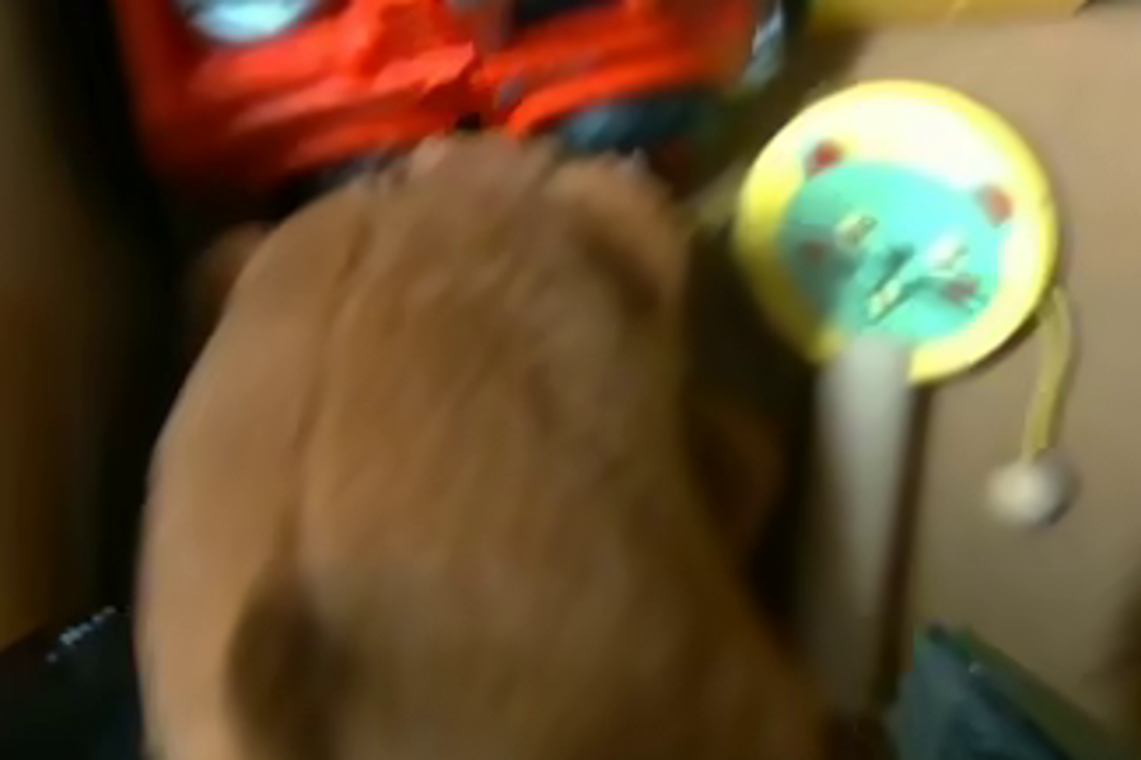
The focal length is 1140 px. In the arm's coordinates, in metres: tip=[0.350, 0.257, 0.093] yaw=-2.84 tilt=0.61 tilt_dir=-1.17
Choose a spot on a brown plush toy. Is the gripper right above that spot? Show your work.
Brown plush toy: pixel (456, 544)
Where the gripper would land: (518, 682)
Offset right in the image ≈ -0.005 m
Offset up in the image ≈ 0.013 m
Image right, in the arm's axes = (cos(yaw), sin(yaw)) = (cos(-2.84), sin(-2.84)) = (-0.955, -0.297)
Image up, in the arm's axes = (-sin(yaw), cos(yaw)) = (0.297, -0.955)
Move = offset right × image right + offset up × image up = -0.005 × (-0.955, -0.297) + 0.013 × (0.297, -0.955) = (0.009, -0.011) m
Target = tip + move = (0.350, 0.257) + (0.009, -0.011) = (0.359, 0.246) m
Length of the move = √(0.009² + (-0.011)²) = 0.014 m
Lined up (within 0.02 m)? 0.014 < 0.02, so yes
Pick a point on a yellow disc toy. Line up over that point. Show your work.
Yellow disc toy: pixel (904, 232)
Where the gripper would land: (518, 682)
Offset right in the image ≈ 0.060 m
Offset up in the image ≈ 0.061 m
Image right, in the arm's axes = (cos(yaw), sin(yaw)) = (cos(-2.84), sin(-2.84)) = (-0.955, -0.297)
Image up, in the arm's axes = (-sin(yaw), cos(yaw)) = (0.297, -0.955)
Move = offset right × image right + offset up × image up = 0.060 × (-0.955, -0.297) + 0.061 × (0.297, -0.955) = (-0.039, -0.076) m
Target = tip + move = (0.350, 0.257) + (-0.039, -0.076) = (0.311, 0.181) m
Length of the move = √((-0.039)² + (-0.076)²) = 0.085 m
Lined up already (within 0.02 m)? 0.085 ≥ 0.02, so no
